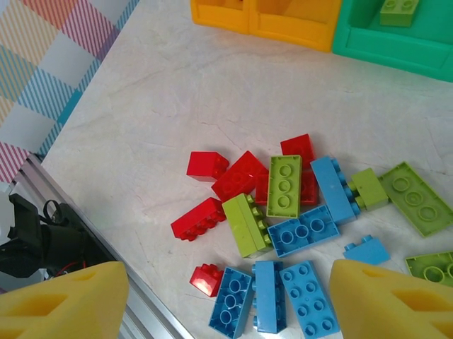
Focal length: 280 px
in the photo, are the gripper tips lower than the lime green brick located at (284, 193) yes
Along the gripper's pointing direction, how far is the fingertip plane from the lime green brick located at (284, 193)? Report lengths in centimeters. 17.9 centimeters
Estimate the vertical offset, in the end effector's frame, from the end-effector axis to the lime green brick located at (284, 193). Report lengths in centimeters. down: 7.5 centimeters
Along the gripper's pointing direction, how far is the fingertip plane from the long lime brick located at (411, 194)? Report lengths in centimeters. 14.7 centimeters
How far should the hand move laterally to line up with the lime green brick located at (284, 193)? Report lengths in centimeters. right: 6.0 centimeters
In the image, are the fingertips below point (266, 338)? no
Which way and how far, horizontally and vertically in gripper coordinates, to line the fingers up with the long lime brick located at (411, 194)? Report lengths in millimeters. right: 168 millimeters; down: 57 millimeters
